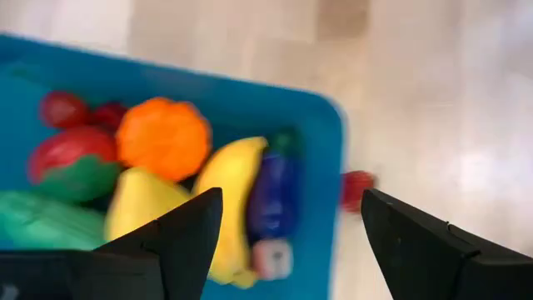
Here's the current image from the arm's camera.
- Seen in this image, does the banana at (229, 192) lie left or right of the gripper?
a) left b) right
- a
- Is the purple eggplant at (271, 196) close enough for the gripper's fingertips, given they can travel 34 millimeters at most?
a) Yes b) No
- b
